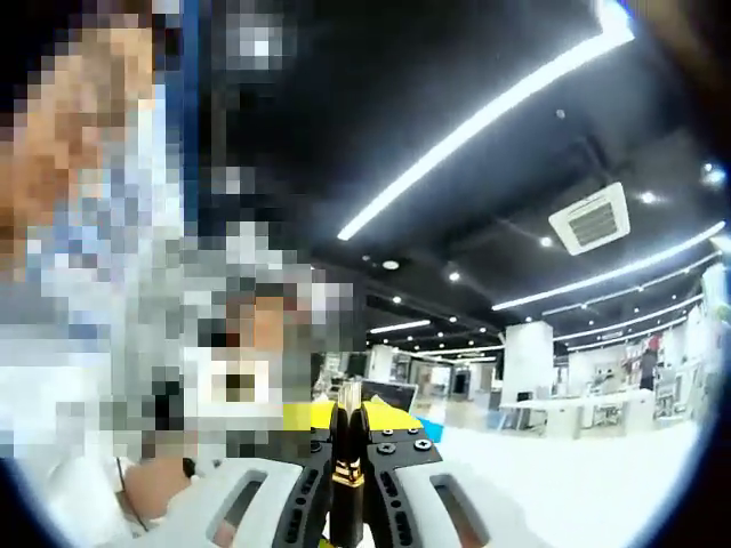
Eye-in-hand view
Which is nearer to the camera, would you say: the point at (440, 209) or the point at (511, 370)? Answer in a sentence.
It looks like the point at (440, 209) is nearer.

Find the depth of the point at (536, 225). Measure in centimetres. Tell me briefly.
231cm from the camera.

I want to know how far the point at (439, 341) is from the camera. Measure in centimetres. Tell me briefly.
Depth: 545cm.

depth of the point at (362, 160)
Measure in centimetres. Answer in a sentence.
The camera is 214cm from the point at (362, 160).

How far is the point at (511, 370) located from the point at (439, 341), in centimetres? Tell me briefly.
About 211cm apart.

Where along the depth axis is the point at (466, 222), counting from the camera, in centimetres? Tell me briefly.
Maybe 261cm.

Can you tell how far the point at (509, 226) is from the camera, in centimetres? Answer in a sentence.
I'd say 246cm.

